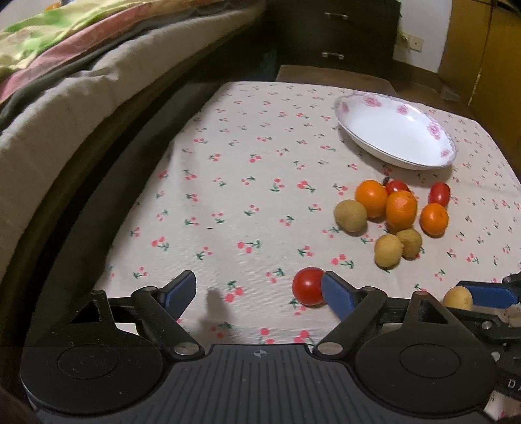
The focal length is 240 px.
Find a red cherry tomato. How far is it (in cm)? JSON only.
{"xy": [306, 286], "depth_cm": 15.9}
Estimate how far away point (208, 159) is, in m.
0.277
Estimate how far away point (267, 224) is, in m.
0.222
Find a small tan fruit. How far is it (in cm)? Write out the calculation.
Location: (350, 214)
Edges: (350, 199), (350, 232)
Size in pixels = 232 − 199 = 33 px
Physical size ≈ 2.9 cm
Distance = focal length × physical size ÷ size in pixels = 240 × 2.9 ÷ 33 = 21.1 cm
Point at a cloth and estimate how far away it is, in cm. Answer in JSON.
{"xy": [239, 199], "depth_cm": 24.1}
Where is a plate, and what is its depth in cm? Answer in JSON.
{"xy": [387, 127], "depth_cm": 31.6}
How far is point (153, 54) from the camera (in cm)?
22.5
